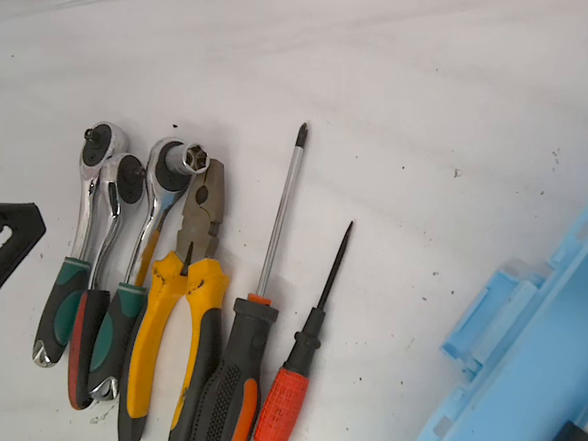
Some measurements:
| depth at point (28, 105) (inches) | 14 |
| depth at point (447, 256) (inches) | 9 |
| depth at point (2, 356) (inches) | 13 |
| depth at point (134, 406) (inches) | 10 |
| depth at point (346, 418) (inches) | 9 |
